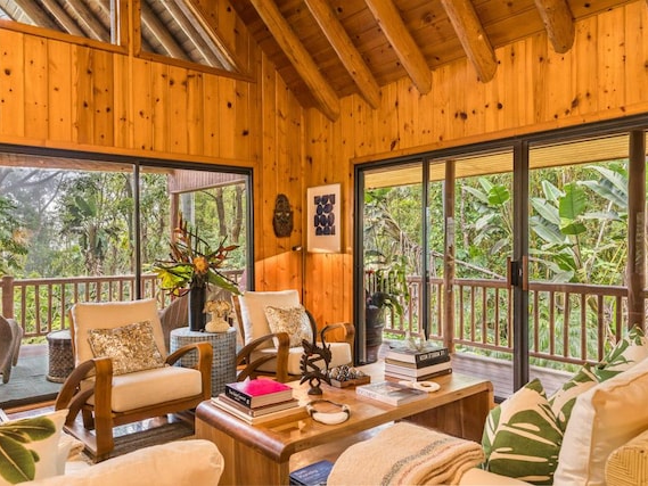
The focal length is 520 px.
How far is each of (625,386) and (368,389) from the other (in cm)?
158

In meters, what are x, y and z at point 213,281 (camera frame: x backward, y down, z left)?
(-4.38, 0.33, 0.93)

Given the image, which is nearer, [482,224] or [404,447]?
[404,447]

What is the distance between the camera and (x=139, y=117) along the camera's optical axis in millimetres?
4877

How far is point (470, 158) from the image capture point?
14.7ft

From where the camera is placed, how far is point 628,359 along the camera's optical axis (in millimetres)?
1932

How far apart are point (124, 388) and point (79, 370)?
31 centimetres

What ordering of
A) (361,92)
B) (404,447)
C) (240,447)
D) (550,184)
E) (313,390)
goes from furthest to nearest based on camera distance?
(361,92) > (550,184) > (313,390) > (240,447) > (404,447)

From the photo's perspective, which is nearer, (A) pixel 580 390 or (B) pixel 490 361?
(A) pixel 580 390

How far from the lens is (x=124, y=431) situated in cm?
355

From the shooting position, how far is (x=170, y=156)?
16.5 ft

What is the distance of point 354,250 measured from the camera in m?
5.52

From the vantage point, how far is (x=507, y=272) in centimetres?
410

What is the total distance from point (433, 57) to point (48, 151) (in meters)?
3.40

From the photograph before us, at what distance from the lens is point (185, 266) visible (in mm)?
4299

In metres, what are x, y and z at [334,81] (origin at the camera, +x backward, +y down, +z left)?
(-5.51, -1.71, -0.11)

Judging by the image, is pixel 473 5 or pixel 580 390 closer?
pixel 580 390

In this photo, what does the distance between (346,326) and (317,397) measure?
1764 mm

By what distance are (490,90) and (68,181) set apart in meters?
3.66

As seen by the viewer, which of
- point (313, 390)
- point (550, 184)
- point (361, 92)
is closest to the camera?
point (313, 390)

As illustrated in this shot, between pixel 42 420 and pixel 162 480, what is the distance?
0.32 metres

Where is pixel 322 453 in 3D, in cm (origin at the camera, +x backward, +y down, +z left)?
(-313, 126, 1)

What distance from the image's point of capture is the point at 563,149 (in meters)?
3.88
